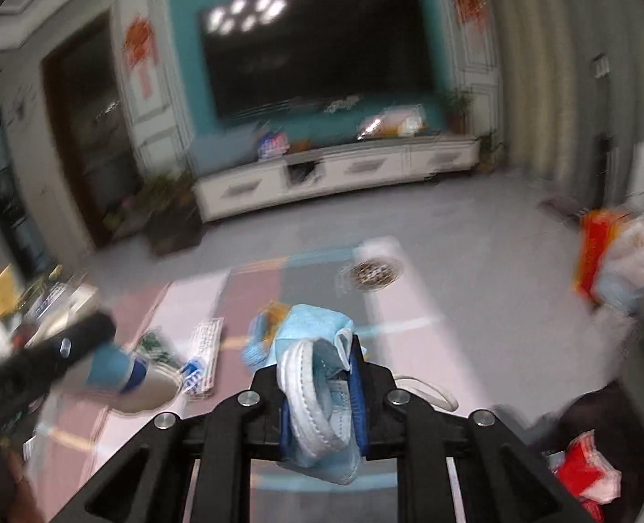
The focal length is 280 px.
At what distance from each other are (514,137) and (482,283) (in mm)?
1877

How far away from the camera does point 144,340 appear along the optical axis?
42.9 centimetres

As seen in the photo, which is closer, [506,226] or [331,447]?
[331,447]

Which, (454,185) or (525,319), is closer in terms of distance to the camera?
(525,319)

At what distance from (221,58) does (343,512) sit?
228.1 cm

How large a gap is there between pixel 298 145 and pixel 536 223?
5.333ft

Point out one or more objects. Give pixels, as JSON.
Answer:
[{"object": "crumpled blue face mask", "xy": [317, 364]}]

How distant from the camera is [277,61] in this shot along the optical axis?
1.613 metres

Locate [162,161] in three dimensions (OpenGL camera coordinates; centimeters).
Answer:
(-126.5, 81.0, -188.8)

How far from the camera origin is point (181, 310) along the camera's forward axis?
1.654ft

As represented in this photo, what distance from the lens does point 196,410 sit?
1.031 feet

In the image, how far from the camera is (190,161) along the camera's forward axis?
1.750m

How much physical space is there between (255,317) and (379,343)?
0.197 meters

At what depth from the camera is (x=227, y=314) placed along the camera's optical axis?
0.474 m

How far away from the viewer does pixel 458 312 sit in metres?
0.934

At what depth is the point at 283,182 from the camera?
6.018 ft

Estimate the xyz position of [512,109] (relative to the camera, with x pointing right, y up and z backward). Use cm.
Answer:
(169.2, 138.3, -182.3)

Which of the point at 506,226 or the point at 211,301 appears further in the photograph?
the point at 506,226
